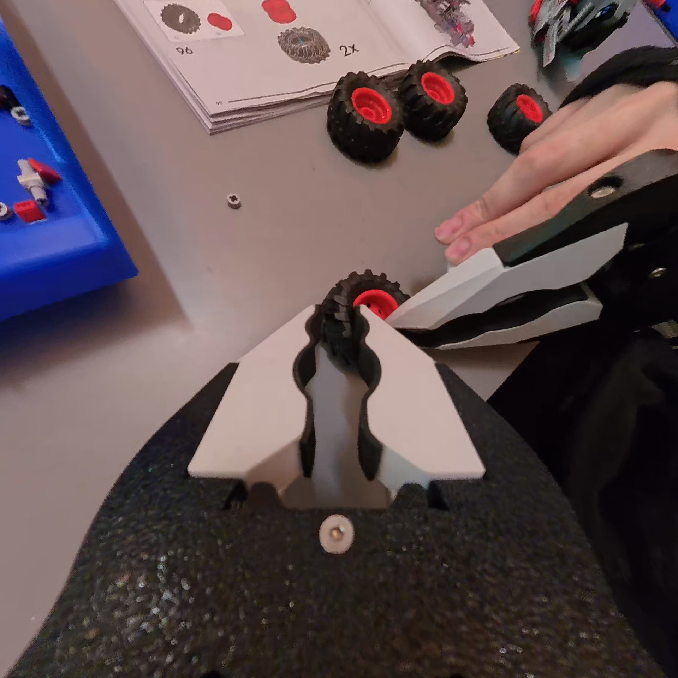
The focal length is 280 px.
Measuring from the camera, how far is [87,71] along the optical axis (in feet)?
0.543

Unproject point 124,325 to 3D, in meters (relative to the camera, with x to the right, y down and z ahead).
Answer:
(-0.106, -0.007, 0.140)

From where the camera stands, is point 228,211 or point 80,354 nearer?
point 80,354

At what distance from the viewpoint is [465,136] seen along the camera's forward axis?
0.261 meters

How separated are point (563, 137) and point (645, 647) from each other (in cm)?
28.3

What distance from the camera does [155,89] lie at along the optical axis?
176mm

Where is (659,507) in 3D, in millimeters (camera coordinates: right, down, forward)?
(209, 110, 186)

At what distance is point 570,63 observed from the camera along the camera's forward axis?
32.2 cm

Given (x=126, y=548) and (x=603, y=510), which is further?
(x=603, y=510)

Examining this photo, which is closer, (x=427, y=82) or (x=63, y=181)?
(x=63, y=181)

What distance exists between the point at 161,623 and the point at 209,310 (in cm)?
13.5

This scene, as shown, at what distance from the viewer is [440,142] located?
0.816 feet

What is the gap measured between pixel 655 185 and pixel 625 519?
22.2cm

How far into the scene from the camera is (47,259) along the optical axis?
0.306 ft

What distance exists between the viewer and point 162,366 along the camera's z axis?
0.141 meters

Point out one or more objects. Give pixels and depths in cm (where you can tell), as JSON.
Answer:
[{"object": "open instruction booklet", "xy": [293, 47], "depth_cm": 21.4}, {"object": "blue parts bin", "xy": [44, 238], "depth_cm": 9.4}, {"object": "part-built model", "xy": [572, 18], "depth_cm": 31.7}, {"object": "small wheel", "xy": [370, 299]}, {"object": "grey table", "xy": [257, 238], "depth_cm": 17.4}]

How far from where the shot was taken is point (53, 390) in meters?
0.125

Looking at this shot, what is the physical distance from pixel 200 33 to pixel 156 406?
24.6 cm
